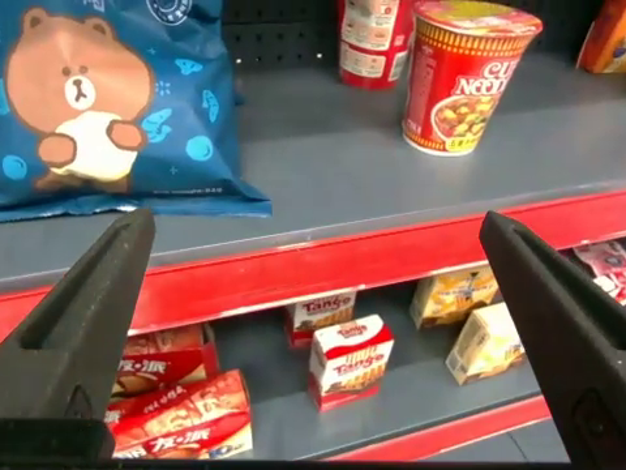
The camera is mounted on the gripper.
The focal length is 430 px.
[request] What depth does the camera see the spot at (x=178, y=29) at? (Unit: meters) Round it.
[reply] 0.28 m
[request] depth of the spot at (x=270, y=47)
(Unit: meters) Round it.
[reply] 0.49 m
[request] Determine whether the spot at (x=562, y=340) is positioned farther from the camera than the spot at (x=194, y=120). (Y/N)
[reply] N
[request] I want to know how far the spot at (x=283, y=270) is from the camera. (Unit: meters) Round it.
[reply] 0.29 m
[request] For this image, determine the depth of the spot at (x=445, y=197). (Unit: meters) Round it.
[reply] 0.33 m
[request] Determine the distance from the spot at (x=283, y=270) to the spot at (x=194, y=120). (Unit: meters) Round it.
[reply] 0.12 m
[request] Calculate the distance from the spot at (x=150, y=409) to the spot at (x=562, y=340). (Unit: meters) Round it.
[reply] 0.49 m
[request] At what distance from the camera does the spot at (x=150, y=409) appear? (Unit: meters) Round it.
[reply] 0.48 m
